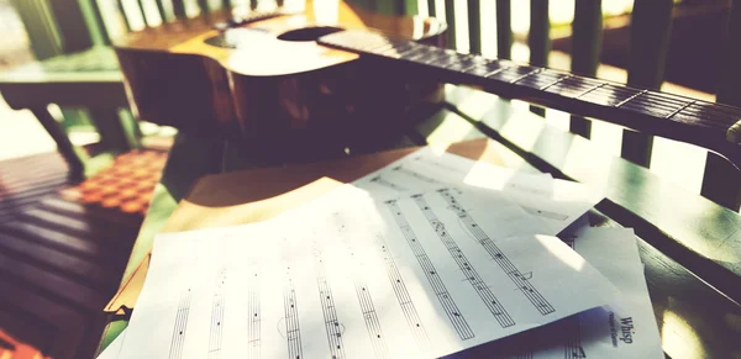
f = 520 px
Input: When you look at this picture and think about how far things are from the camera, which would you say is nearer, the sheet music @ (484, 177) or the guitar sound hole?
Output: sheet music
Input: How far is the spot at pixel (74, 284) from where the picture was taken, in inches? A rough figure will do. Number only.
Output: 29
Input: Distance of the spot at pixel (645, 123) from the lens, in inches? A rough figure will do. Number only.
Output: 16
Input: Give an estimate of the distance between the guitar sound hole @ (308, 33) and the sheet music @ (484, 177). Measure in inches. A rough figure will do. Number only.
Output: 17
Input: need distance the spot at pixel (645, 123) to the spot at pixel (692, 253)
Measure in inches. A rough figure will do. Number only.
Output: 5
